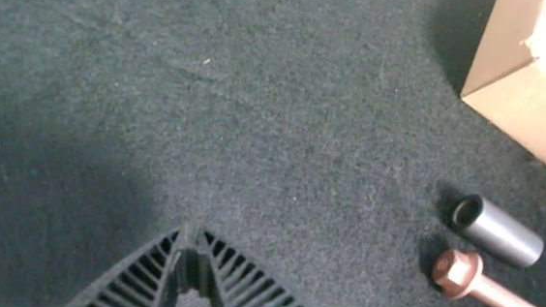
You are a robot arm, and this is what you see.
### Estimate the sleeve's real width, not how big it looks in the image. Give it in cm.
around 1.6 centimetres

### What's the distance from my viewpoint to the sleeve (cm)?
around 16.9 centimetres

